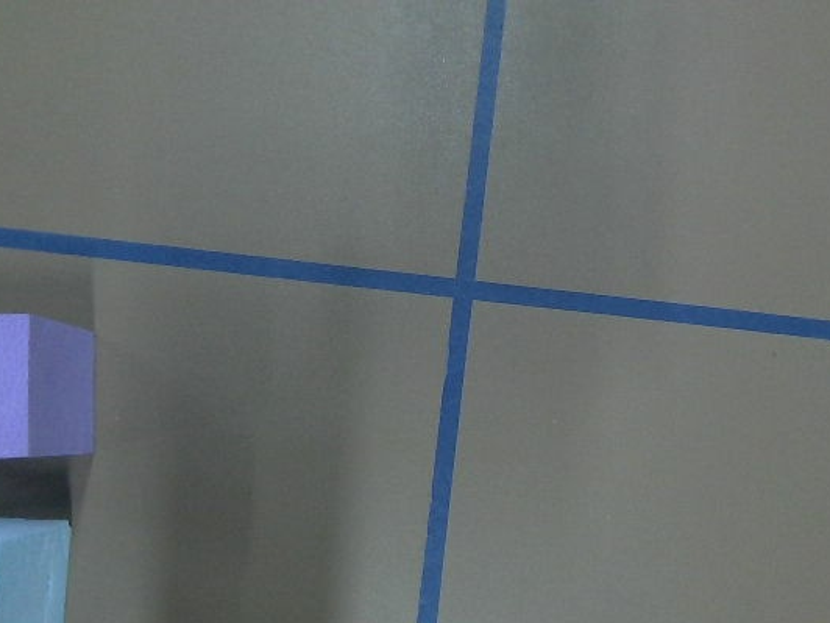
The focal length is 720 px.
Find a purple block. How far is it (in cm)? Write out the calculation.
Pixel: (24, 367)
Edge pixels: (24, 314), (24, 456)
Size in pixels = 456 - 314 = 142 px
Real size ≈ 6.0 cm
Depth = focal length · real size / size in pixels = 720 · 6.0 / 142 = 30.4 cm
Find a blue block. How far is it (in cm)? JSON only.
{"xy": [10, 562], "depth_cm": 30.7}
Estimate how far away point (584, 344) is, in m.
0.38
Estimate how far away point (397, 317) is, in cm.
37.2
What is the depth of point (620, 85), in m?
0.38
